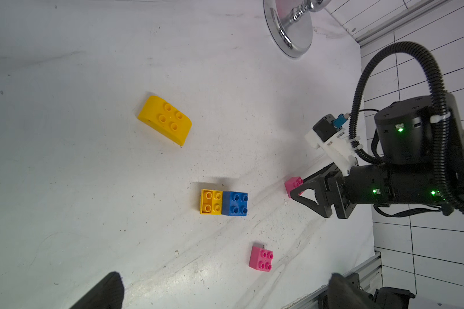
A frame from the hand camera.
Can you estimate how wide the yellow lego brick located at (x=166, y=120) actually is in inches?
about 1.4 inches
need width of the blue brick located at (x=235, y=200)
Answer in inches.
about 1.4 inches
